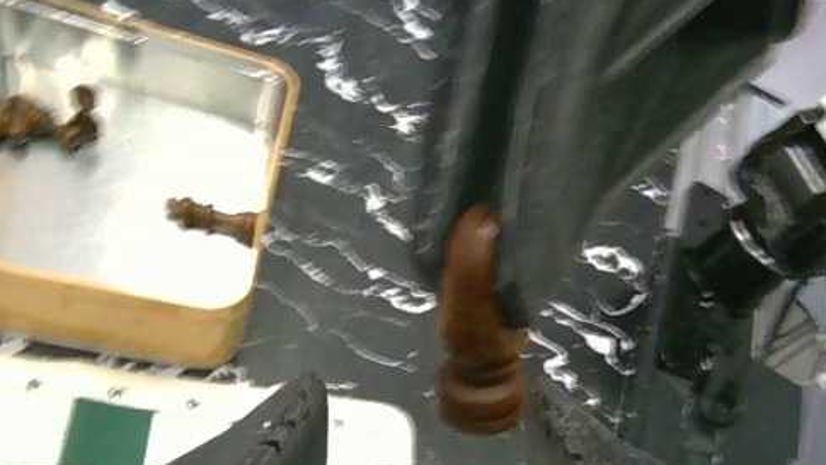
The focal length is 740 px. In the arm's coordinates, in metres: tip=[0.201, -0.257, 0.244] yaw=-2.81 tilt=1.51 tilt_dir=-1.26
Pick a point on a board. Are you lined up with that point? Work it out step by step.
Board: at (53, 430)
Spot straight below the gripper: (422, 389)
Offset right in the picture: about -0.102 m
Offset up in the picture: about 0.076 m, ignoring height (the point only appears below the landing spot because of the viewpoint)
Picture right, in the arm's axes = (cos(yaw), sin(yaw)) = (cos(-2.81), sin(-2.81)) = (-0.946, -0.326)
Picture up, in the arm's axes = (-sin(yaw), cos(yaw)) = (0.326, -0.946)
Move = offset right * picture right + offset up * picture up = -0.102 * (-0.946, -0.326) + 0.076 * (0.326, -0.946) = (0.121, -0.039) m
New position = tip + move = (0.201, -0.257) + (0.121, -0.039) = (0.322, -0.296) m
Length of the move = sqrt(0.121^2 + (-0.039)^2) = 0.127 m
Lined up (within 0.02 m)? 0.127 >= 0.02, so no
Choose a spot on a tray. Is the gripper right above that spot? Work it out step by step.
Tray: at (184, 97)
Spot straight below the gripper: (422, 389)
Offset right in the picture: about -0.089 m
Offset up in the picture: about 0.303 m
Picture right, in the arm's axes = (cos(yaw), sin(yaw)) = (cos(-2.81), sin(-2.81)) = (-0.946, -0.326)
Picture up, in the arm's axes = (-sin(yaw), cos(yaw)) = (0.326, -0.946)
Move = offset right * picture right + offset up * picture up = -0.089 * (-0.946, -0.326) + 0.303 * (0.326, -0.946) = (0.183, -0.258) m
New position = tip + move = (0.201, -0.257) + (0.183, -0.258) = (0.384, -0.515) m
Length of the move = sqrt(0.183^2 + (-0.258)^2) = 0.316 m
Lined up (within 0.02 m)? 0.316 >= 0.02, so no
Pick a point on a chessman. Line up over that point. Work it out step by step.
Chessman: at (195, 217)
Spot straight below the gripper: (422, 389)
Offset right in the picture: about -0.064 m
Offset up in the picture: about 0.208 m
Picture right, in the arm's axes = (cos(yaw), sin(yaw)) = (cos(-2.81), sin(-2.81)) = (-0.946, -0.326)
Picture up, in the arm's axes = (-sin(yaw), cos(yaw)) = (0.326, -0.946)
Move = offset right * picture right + offset up * picture up = -0.064 * (-0.946, -0.326) + 0.208 * (0.326, -0.946) = (0.128, -0.176) m
New position = tip + move = (0.201, -0.257) + (0.128, -0.176) = (0.329, -0.433) m
Length of the move = sqrt(0.128^2 + (-0.176)^2) = 0.218 m
Lined up before the move (within 0.02 m)? 0.218 >= 0.02, so no
